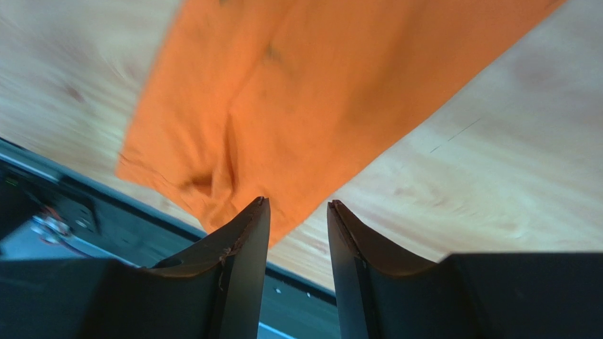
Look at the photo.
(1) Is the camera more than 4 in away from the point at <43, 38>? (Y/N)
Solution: Y
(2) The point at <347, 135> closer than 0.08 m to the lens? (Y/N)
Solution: N
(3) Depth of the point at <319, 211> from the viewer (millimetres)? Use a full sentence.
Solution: Seen from the camera, the point at <319, 211> lies at a depth of 258 mm.
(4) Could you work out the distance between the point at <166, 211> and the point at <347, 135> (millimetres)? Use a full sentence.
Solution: The Euclidean distance from the point at <166, 211> to the point at <347, 135> measures 233 mm.
